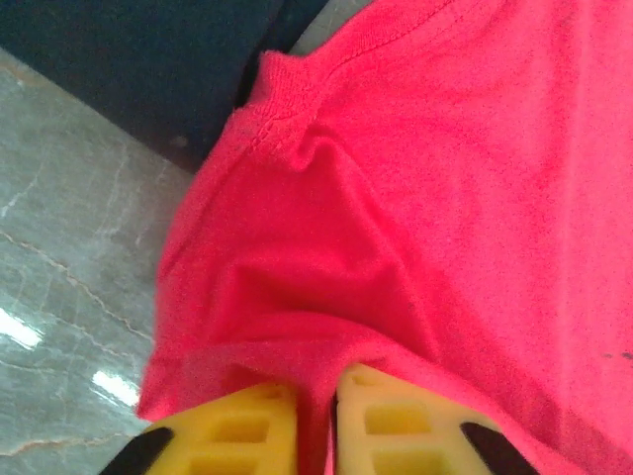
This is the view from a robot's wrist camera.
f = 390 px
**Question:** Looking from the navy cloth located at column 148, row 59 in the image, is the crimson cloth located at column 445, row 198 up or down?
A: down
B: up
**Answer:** A

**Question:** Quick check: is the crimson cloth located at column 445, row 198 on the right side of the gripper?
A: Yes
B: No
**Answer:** A

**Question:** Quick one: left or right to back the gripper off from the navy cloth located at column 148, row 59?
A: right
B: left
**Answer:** A

